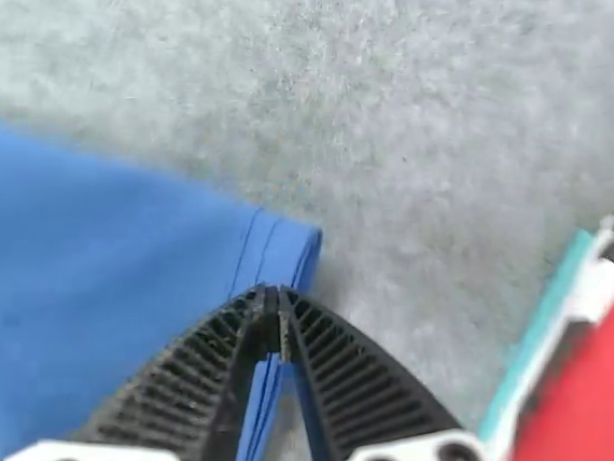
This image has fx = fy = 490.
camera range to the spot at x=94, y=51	183 mm
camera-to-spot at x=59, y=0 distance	181 mm
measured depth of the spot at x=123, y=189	175 mm
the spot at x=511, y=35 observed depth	183 mm
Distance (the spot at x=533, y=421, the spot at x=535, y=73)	123 mm
